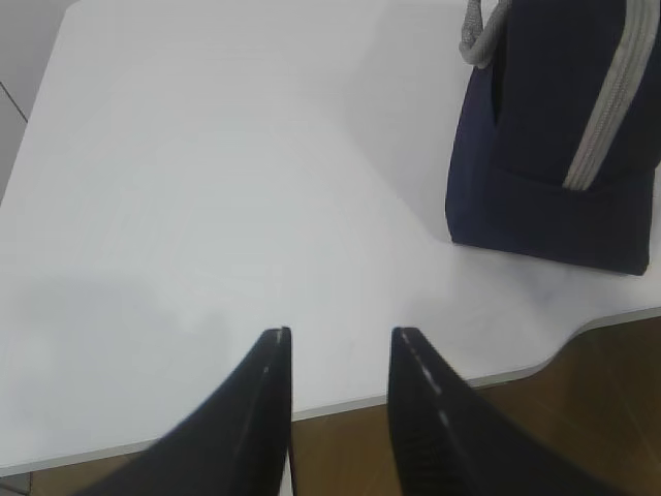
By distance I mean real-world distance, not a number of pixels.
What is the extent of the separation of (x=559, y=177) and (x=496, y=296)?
11.1cm

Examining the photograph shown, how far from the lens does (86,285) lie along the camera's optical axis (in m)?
0.418

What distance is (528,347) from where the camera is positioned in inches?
13.71

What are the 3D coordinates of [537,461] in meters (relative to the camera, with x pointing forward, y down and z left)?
(0.068, 0.030, -0.028)

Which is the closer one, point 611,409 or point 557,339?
point 557,339

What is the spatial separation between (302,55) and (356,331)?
1.181ft

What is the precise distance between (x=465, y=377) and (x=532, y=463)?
0.288 m

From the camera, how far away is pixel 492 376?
34.0 cm

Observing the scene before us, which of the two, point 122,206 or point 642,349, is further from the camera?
point 642,349

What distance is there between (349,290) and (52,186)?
31.6cm

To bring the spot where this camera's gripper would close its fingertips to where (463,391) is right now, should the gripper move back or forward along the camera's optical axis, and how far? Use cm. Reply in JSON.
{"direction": "back", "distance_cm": 3.1}

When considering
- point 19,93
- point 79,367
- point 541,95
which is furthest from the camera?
point 19,93

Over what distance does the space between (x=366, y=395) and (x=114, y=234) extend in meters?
0.264

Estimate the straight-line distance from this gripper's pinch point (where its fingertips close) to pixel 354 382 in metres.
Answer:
0.236

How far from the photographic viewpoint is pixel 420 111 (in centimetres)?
51.0

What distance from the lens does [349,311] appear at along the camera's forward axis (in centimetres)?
37.9

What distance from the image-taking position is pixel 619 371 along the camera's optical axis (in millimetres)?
1085

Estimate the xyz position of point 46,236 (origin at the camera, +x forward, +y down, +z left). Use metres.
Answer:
(0.456, 0.003, 0.252)

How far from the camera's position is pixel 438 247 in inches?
15.96

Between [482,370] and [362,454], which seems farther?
[362,454]

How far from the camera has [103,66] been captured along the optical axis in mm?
617

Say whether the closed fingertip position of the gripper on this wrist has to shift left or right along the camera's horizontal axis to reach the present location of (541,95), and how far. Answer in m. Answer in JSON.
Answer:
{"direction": "right", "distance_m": 0.108}

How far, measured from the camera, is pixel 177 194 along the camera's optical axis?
0.473 m

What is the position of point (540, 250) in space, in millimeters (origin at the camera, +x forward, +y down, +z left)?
(362, 13, -149)

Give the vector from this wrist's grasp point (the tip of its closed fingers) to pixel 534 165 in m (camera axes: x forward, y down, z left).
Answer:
(0.177, -0.074, -0.116)

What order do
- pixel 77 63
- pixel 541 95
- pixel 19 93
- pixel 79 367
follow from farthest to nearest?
pixel 19 93 > pixel 77 63 > pixel 79 367 > pixel 541 95

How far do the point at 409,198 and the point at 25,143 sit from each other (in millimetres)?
409
